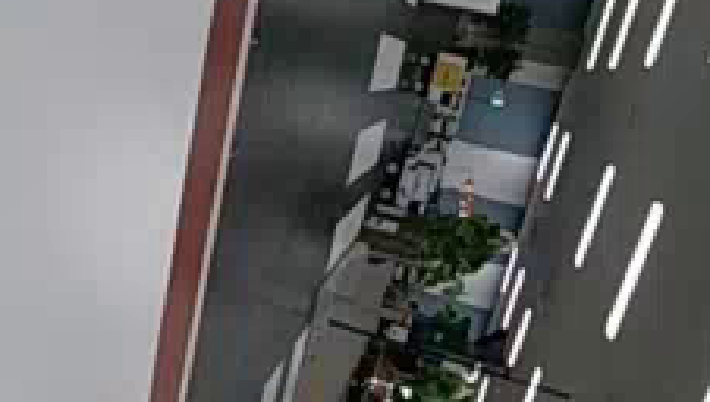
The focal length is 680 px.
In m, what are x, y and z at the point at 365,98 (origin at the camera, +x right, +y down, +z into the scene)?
(0.072, -0.947, 6.533)

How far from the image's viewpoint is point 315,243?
5.926 metres

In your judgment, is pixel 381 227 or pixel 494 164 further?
pixel 494 164

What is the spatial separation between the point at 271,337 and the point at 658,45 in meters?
5.544

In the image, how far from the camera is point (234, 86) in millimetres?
3041

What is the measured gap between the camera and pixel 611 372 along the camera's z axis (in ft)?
19.906

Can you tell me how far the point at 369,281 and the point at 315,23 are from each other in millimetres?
5510

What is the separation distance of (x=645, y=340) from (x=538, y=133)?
8795 millimetres

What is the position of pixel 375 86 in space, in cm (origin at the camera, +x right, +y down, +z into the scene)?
(16.6, -111.0, 683.9)

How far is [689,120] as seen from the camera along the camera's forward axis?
6.167m

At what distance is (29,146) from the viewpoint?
0.324m

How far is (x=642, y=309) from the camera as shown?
5769mm

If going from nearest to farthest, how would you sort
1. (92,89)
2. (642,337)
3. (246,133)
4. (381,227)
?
(92,89) < (246,133) < (642,337) < (381,227)

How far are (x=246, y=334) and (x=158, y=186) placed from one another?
4087 millimetres

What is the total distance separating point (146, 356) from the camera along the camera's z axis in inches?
21.52

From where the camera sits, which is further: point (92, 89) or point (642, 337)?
point (642, 337)

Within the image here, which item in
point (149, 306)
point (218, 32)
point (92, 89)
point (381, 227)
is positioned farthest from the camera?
point (381, 227)

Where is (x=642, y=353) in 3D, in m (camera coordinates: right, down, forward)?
(2.159, 1.173, 5.436)

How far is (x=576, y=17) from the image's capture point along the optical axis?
13.476 meters

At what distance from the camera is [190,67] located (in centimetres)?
49.7

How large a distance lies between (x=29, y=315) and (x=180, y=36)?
217 millimetres

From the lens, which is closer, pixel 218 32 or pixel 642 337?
pixel 218 32

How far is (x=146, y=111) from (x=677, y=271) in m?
5.510
